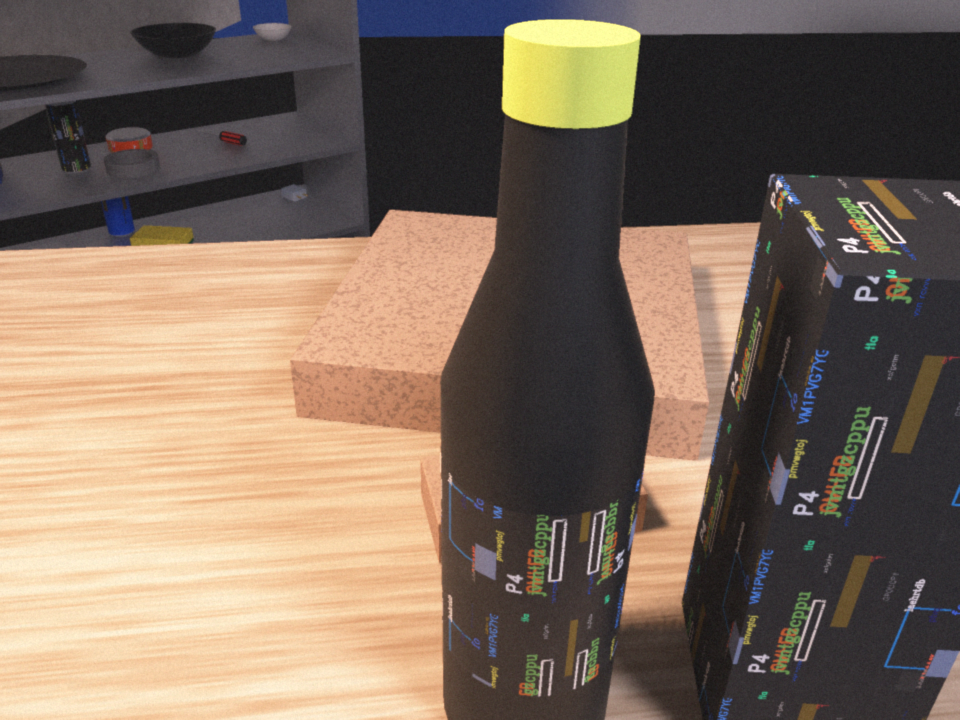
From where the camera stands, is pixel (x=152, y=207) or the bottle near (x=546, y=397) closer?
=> the bottle near (x=546, y=397)
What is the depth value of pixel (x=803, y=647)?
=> ~0.259 m
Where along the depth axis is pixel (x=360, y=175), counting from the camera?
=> ~1.809 m
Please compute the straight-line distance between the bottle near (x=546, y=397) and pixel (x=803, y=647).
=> ~0.126 m
